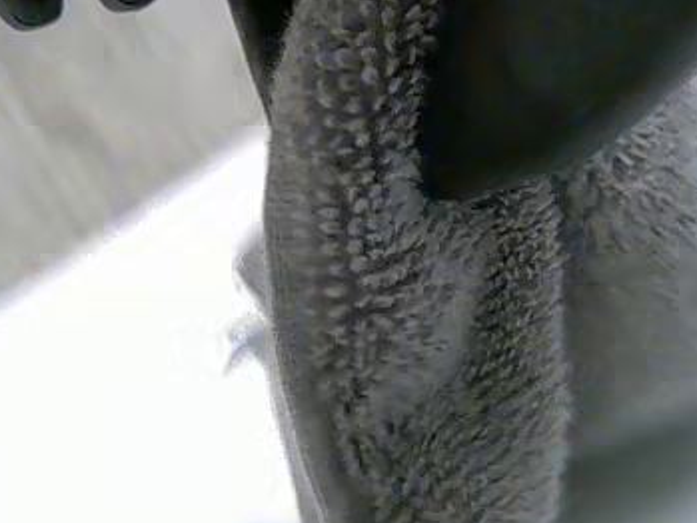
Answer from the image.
Is pixel 208,70 farther from the camera than pixel 132,376, or is it the other way around?
Pixel 208,70 is further away.
